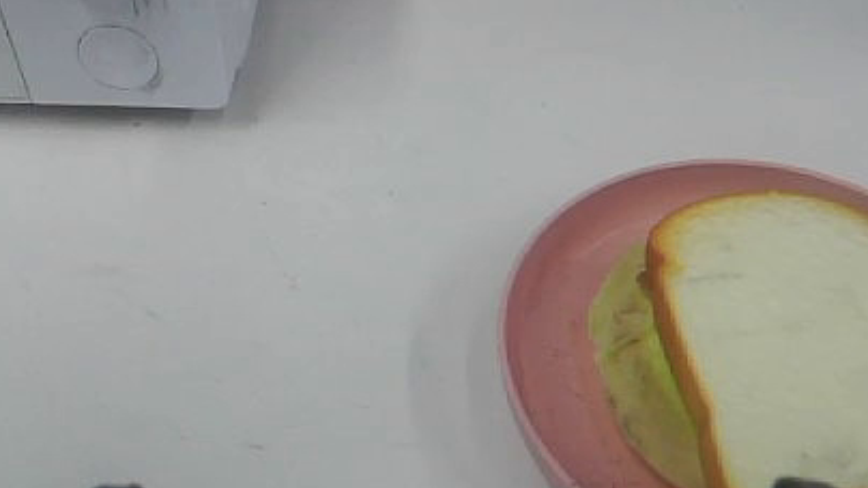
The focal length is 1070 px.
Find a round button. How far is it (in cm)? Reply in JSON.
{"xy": [117, 59], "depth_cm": 49.0}
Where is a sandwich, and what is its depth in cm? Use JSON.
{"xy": [832, 355], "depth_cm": 38.2}
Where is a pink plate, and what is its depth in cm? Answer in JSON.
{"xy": [553, 398], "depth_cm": 41.6}
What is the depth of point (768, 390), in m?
0.37
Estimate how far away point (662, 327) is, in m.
0.40
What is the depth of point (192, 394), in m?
0.42
